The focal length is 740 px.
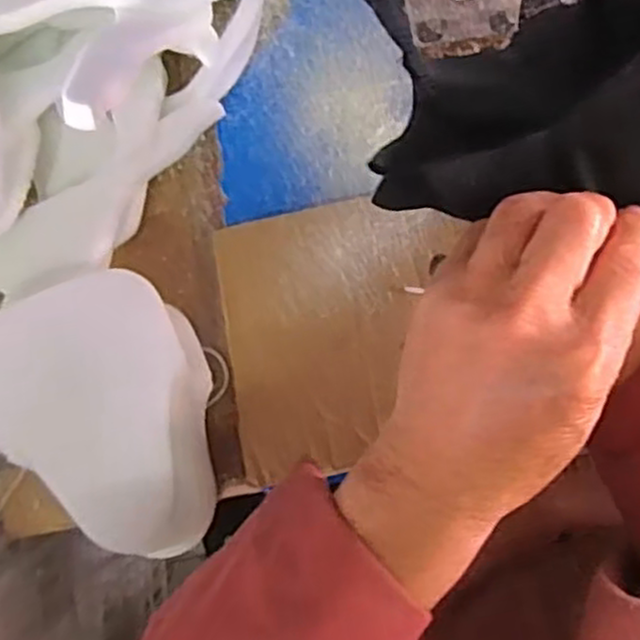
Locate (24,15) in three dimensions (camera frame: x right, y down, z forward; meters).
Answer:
(-0.167, -0.176, 0.434)

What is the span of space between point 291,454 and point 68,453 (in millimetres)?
119

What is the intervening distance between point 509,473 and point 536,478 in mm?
12

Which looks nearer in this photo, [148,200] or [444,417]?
[444,417]

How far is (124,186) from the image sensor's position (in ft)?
1.545

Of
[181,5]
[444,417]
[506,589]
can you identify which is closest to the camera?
[444,417]

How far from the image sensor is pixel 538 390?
0.818 ft

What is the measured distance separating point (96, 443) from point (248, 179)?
0.179 m

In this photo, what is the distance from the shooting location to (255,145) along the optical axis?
49.7 centimetres

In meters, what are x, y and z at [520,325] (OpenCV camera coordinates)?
(0.067, 0.002, 0.246)

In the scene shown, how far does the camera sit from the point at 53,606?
0.733 m

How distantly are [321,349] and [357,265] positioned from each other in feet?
0.182

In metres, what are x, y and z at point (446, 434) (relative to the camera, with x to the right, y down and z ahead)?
(0.047, 0.040, 0.275)

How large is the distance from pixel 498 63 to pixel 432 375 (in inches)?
5.24

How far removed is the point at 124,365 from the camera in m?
0.441

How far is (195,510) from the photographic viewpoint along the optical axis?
46.4 cm

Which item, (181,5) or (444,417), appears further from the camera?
(181,5)

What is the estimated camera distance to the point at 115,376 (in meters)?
0.441

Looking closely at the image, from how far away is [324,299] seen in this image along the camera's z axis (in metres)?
0.476

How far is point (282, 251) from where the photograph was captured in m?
0.483

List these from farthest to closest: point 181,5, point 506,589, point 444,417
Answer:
point 506,589, point 181,5, point 444,417

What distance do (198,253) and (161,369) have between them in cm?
9.5
